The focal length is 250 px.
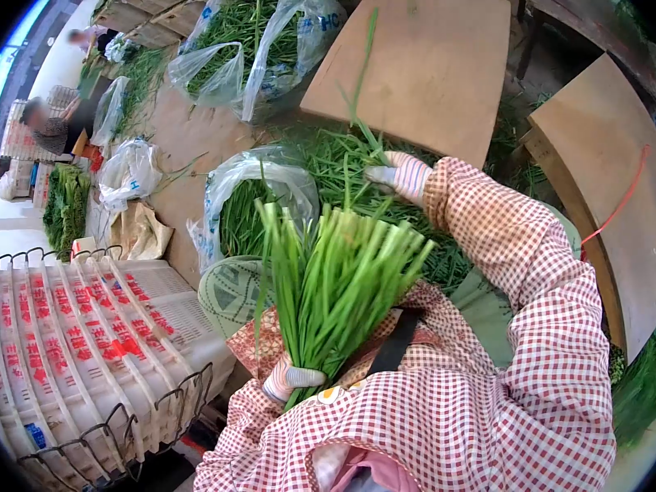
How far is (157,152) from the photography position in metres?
1.112

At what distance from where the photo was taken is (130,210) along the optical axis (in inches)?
44.37

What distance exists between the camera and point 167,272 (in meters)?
0.977

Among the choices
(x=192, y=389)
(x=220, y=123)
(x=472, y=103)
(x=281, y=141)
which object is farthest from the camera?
(x=220, y=123)

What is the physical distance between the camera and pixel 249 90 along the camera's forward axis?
0.565m

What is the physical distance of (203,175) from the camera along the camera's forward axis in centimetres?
98.3

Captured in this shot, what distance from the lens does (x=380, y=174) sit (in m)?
0.326

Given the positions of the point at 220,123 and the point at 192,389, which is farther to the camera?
the point at 220,123

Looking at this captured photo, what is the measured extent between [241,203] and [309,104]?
1.512 ft

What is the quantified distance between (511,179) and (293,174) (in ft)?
2.213

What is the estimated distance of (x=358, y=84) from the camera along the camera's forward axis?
1.293ft

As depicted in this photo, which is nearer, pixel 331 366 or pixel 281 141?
pixel 331 366

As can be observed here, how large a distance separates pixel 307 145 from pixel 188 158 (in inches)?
25.42

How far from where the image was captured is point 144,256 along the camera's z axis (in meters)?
1.002

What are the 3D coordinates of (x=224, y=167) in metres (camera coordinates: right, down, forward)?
(-0.364, -0.276, 0.804)

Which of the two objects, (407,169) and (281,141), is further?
(281,141)

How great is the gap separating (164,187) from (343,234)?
3.969ft

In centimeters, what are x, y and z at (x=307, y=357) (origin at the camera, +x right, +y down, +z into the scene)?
(-2.9, 15.0, 31.5)

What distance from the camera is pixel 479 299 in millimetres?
325

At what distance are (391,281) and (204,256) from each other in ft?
2.389

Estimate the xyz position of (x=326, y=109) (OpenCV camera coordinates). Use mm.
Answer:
(-4, -250, 414)

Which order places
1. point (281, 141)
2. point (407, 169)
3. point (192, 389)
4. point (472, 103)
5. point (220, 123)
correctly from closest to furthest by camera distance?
point (407, 169) → point (472, 103) → point (192, 389) → point (281, 141) → point (220, 123)

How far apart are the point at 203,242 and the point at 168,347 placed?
1.255 feet
